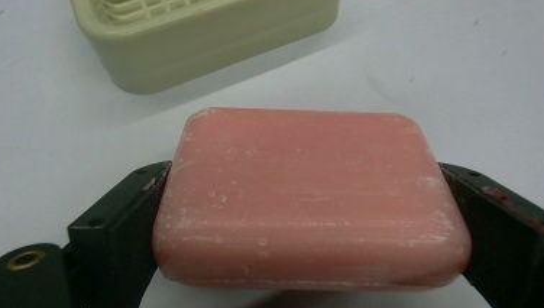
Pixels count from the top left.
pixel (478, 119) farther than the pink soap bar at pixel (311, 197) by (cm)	7
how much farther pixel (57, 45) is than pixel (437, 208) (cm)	9
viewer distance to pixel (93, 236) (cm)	6
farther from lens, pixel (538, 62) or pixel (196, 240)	pixel (538, 62)
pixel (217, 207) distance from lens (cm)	7
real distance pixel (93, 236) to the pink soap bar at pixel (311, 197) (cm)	5
